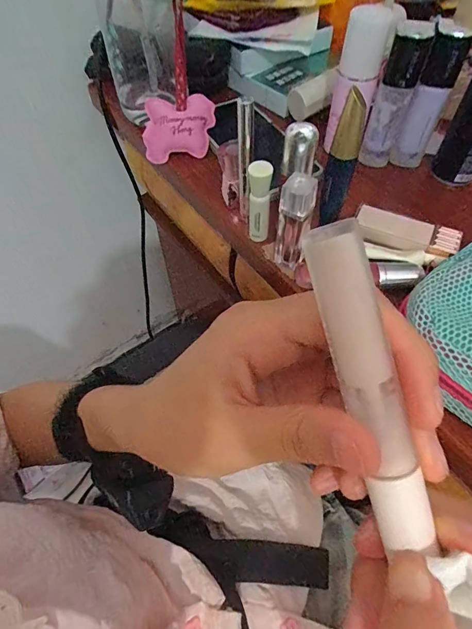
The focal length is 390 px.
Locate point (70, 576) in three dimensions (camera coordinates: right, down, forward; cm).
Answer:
(-9.7, 15.3, 22.6)

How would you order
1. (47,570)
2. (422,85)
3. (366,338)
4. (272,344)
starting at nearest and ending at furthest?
(366,338) → (272,344) → (47,570) → (422,85)

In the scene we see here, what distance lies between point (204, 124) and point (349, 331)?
36.4 cm

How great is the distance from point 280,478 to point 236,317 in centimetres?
33.2

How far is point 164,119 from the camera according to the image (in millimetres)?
403

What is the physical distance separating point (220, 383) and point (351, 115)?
23.3cm

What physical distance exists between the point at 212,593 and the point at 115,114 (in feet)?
1.74

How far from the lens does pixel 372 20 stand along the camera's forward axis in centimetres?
32.1

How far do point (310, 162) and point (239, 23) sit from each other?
29.0cm

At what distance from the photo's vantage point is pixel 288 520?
38.5cm

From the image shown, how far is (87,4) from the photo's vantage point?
1.325 ft

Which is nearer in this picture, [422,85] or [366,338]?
[366,338]

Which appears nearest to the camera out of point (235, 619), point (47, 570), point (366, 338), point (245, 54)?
point (366, 338)

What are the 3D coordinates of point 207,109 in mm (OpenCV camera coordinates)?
(-30, -215, 405)

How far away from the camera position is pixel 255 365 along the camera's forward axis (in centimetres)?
13.1

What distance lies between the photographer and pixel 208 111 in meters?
0.40

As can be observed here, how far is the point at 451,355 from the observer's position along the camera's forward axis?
230mm

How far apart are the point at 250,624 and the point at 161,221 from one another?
1.874 feet

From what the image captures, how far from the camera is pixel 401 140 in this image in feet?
1.25

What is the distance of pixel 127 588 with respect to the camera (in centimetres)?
24.3

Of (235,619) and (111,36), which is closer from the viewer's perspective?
(235,619)

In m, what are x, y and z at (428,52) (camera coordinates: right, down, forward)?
(0.160, -0.218, 0.321)

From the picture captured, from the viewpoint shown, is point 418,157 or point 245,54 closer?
point 418,157
